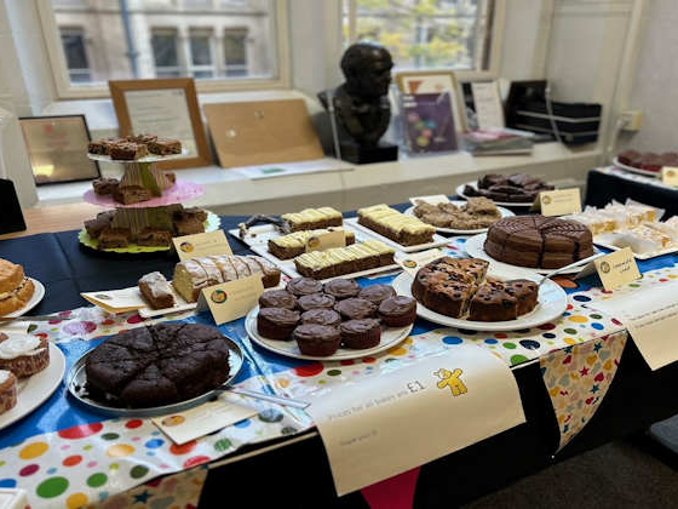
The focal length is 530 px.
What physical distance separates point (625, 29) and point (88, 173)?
10.6ft

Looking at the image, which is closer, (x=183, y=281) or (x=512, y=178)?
(x=183, y=281)

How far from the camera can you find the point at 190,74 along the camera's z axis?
3.24m

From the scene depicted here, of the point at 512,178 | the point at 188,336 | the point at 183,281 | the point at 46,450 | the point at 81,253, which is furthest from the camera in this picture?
the point at 512,178

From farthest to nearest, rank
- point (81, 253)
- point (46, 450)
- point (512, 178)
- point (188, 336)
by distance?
point (512, 178)
point (81, 253)
point (188, 336)
point (46, 450)

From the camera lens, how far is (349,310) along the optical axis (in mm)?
1013

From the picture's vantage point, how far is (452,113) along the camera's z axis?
3.18m

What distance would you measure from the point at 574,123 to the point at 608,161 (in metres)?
0.47

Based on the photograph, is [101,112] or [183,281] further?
[101,112]

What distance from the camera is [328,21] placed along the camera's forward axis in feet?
9.50

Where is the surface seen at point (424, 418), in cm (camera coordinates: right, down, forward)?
(14, 26, 83)

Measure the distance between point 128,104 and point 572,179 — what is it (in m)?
2.66

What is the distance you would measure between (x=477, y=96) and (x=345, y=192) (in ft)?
4.68

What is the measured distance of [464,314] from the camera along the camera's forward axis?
1.09 metres

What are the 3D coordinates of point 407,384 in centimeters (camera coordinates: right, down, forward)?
(11, 21, 85)

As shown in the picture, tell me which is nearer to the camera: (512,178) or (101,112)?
(512,178)

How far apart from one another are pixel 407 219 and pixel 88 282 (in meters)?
0.85

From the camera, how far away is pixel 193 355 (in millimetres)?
855

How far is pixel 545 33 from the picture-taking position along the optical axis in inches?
142

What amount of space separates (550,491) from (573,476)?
0.12 meters

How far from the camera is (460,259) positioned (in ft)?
4.16

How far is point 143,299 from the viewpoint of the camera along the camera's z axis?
1.15 meters

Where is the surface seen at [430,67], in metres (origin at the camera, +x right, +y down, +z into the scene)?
(0.63, -1.28, 3.59)
